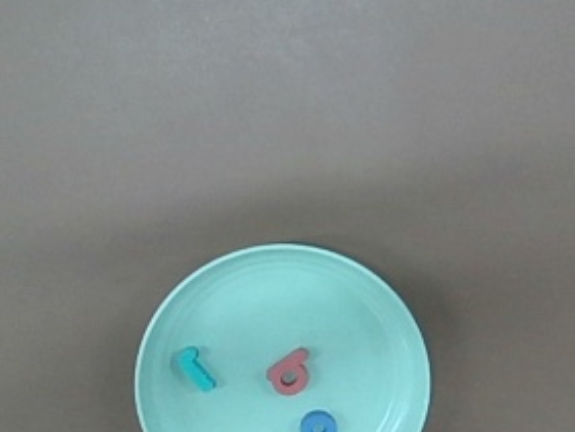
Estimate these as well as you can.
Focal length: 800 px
Please report the distance between the lens and pixel <412, 195>. Answer in inches. A rough figure will do.
21 inches
Looking at this photo, what's the depth of pixel <346, 1>? Answer in inches. A rough figure will do.
20 inches
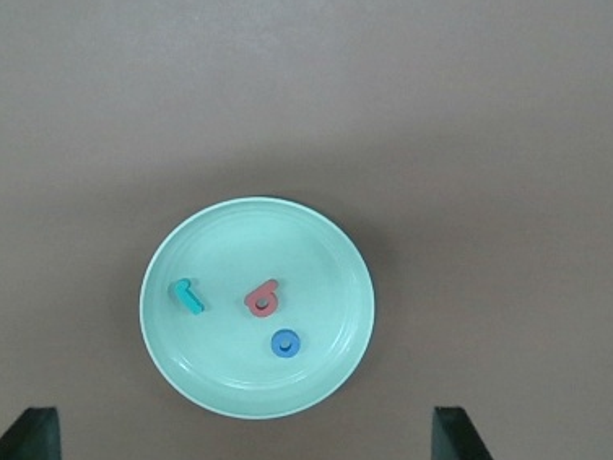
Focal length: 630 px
Please report the distance between the lens and pixel <599, 86>. Answer in inches. A rough figure will do.
21 inches
Looking at this photo, what's the depth of pixel <38, 62>? Answer in inches. A rough figure will do.
20 inches
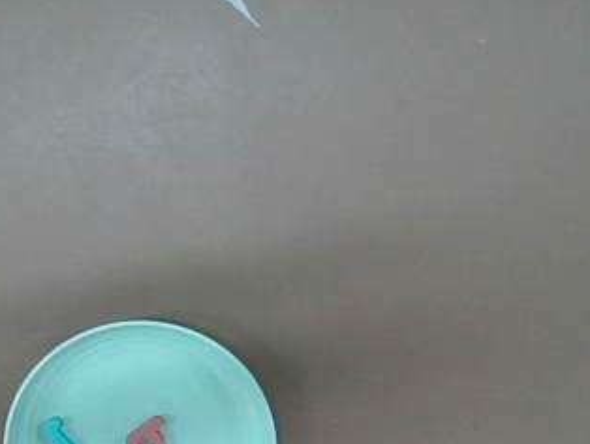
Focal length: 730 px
Please report the distance between the lens and pixel <34, 335>. Answer in inches. A rough figure will do.
20 inches
Looking at this photo, what's the depth of pixel <380, 46>? Answer in inches. A rough figure will do.
21 inches
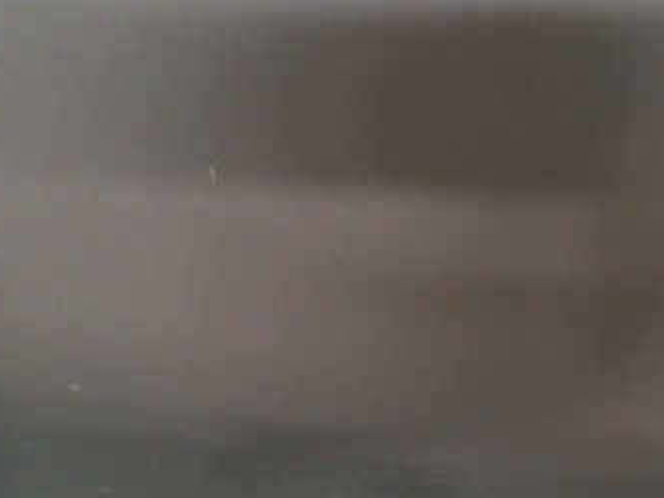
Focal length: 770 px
Please report the distance between the lens and pixel <155, 350>. Answer in inches. A rough figure will do.
7 inches
Looking at this photo, what's the depth of pixel <380, 6>? Answer in inches. A rough figure will do.
5 inches
